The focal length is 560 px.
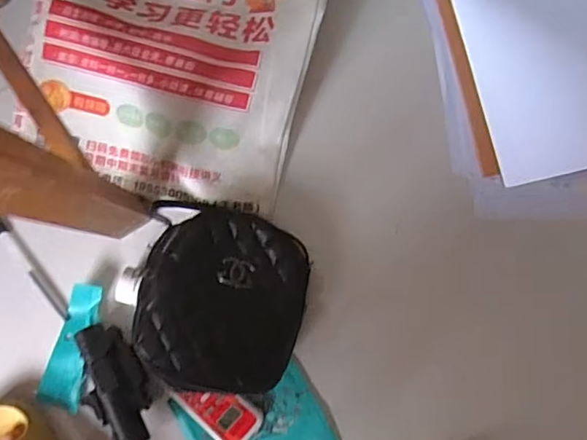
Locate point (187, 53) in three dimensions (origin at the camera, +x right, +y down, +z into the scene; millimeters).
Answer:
(-112, -177, 598)

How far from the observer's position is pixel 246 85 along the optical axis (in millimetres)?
607

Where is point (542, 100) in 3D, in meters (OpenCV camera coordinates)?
(0.231, -0.111, 0.520)

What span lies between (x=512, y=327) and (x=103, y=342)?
0.464 m

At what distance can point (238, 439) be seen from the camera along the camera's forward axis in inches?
24.32

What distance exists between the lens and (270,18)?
62.0 cm

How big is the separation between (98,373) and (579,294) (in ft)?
1.724

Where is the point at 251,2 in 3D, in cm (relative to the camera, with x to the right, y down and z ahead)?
(-4.7, -24.4, 63.1)

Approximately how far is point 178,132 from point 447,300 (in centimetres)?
37.3

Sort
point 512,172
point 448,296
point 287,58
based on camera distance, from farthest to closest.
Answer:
point 448,296 → point 287,58 → point 512,172

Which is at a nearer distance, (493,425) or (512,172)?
(512,172)

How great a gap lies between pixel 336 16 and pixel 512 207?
30.4 centimetres

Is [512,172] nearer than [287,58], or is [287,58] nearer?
[512,172]

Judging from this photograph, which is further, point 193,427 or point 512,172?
point 193,427

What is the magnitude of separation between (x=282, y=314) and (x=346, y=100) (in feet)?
0.861

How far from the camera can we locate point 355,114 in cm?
67.0

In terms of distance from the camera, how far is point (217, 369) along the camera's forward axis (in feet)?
1.892

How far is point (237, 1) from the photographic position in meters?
0.635

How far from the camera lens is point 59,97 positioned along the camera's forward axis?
635mm

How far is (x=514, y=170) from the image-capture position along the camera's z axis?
51.7 cm

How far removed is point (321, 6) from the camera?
60.9cm

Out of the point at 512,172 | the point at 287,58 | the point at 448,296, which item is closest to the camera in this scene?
the point at 512,172

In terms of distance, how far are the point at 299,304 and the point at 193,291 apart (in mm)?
117
